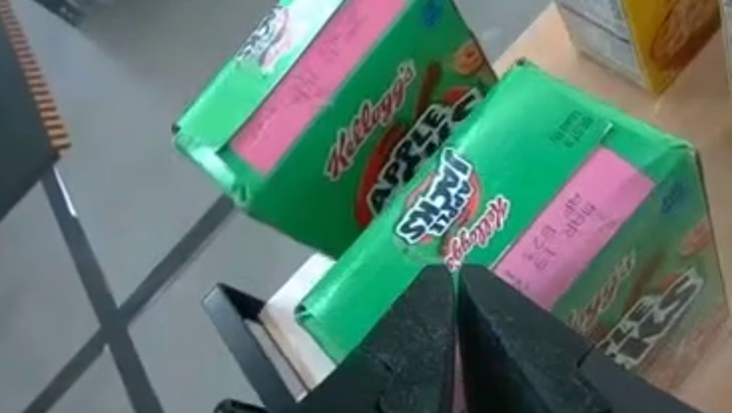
Q: Hey, which is nearer the camera, the surface at column 334, row 256 or the surface at column 246, row 106?
A: surface at column 246, row 106
Q: Compute the depth of the surface at column 136, row 410 in camera coordinates. I need it in centimeters. Round it. Leave out the unit.
A: 168
Q: From this vantage point, how far off is the surface at column 635, row 388 in centimeters? Round it. Leave out the unit.
A: 6
Q: What depth would a depth sensor at the camera report for the surface at column 643, row 24 in centimeters? Round it. Leave out the unit.
A: 21
Q: Check whether the distance from the camera to the surface at column 413, row 250 is below 30cm.
A: Yes.
Q: Can you tell how far the surface at column 683, row 120 is from the camera in centimeters? Round it. Leave out the unit.
A: 23
